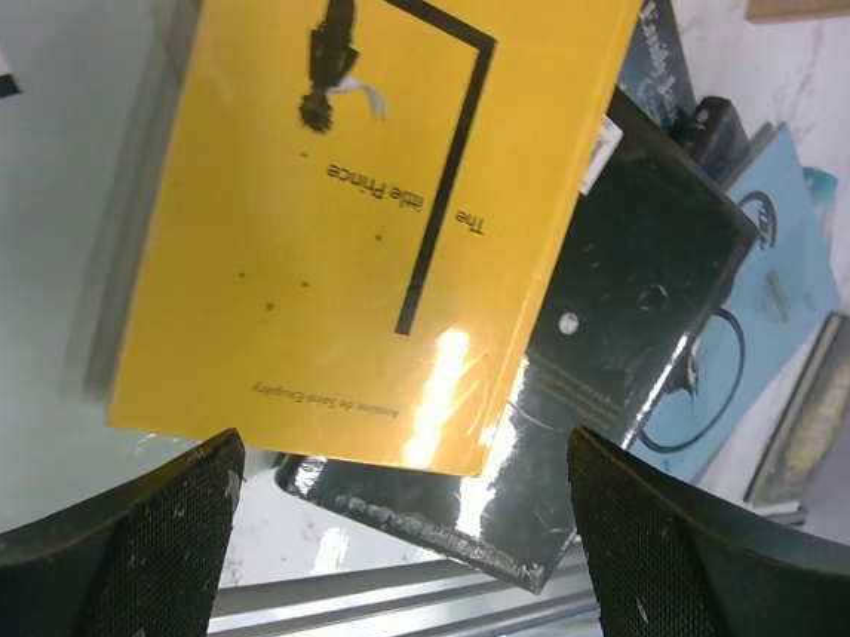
Which way in the image would the yellow book at x=377, y=156 need to slide to cover the barcoded black book at x=631, y=297, left or right?

right

If the picture loses rows of pixels from its top, does the barcoded black book at x=631, y=297 outlast the yellow book at x=377, y=156?

yes

Which is safer from a crop that removes the top part of the photo, the barcoded black book at x=631, y=297 or the yellow book at x=377, y=156?

the barcoded black book

If I tell someone standing where the camera is to look left of the barcoded black book at x=631, y=297 to find the yellow book at x=377, y=156, is that correct advice?

yes

